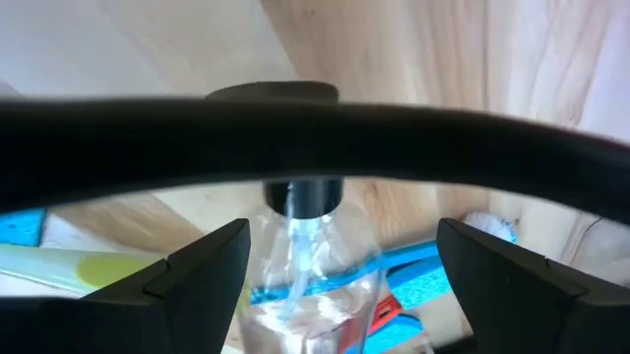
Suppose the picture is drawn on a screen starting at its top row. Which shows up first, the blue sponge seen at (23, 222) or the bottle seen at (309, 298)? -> The blue sponge
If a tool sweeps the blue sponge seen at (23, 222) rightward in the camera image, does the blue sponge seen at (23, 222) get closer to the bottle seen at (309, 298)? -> Yes
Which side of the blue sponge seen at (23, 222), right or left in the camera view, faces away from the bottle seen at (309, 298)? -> Left
